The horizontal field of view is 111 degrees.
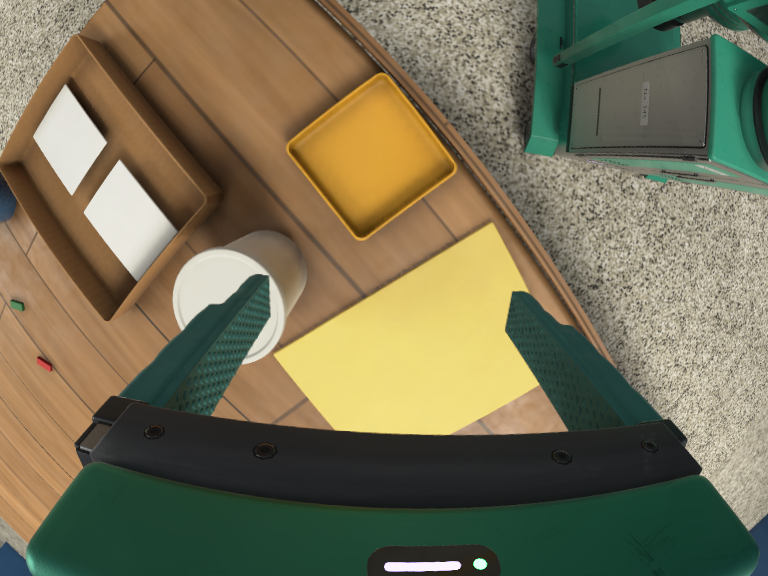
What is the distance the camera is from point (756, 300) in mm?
1297

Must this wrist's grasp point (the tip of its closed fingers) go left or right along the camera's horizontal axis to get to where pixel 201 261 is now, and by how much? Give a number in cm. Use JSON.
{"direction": "left", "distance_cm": 15.4}

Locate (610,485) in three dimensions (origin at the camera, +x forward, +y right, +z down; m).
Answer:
(0.061, 0.044, 0.038)

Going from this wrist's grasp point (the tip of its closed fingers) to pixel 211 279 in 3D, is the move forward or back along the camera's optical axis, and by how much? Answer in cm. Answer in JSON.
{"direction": "forward", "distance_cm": 10.0}

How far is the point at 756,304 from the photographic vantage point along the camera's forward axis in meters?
1.30

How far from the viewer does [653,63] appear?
0.52 metres

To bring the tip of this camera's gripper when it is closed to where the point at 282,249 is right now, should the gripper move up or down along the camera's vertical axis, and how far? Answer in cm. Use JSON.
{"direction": "up", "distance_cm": 4.6}

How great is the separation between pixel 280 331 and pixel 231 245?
9.1cm

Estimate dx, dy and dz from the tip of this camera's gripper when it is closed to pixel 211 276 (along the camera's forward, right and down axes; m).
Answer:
(0.099, -0.147, -0.018)

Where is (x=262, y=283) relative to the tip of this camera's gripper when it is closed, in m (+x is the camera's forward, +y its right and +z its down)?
(-0.019, -0.064, -0.011)

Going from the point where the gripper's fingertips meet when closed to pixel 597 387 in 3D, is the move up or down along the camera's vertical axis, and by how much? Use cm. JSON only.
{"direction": "down", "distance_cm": 2.5}

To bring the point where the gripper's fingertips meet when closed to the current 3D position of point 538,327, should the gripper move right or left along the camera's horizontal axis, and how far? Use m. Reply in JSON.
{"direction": "right", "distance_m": 0.066}

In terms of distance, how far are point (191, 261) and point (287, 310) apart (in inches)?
3.80

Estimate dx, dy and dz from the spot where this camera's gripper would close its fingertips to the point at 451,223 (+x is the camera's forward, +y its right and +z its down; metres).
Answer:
(0.215, 0.070, -0.079)

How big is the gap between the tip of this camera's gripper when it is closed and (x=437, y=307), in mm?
243

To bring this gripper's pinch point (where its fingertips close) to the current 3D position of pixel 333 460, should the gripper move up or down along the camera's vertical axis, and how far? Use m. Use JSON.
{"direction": "down", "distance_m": 0.023}

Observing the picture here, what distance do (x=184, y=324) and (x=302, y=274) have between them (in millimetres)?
137

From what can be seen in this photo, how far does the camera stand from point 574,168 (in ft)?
3.81

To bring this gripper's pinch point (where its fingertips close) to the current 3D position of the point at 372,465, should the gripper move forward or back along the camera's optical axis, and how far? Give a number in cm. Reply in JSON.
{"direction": "back", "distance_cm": 14.1}

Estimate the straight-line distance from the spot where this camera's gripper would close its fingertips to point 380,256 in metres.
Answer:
0.23
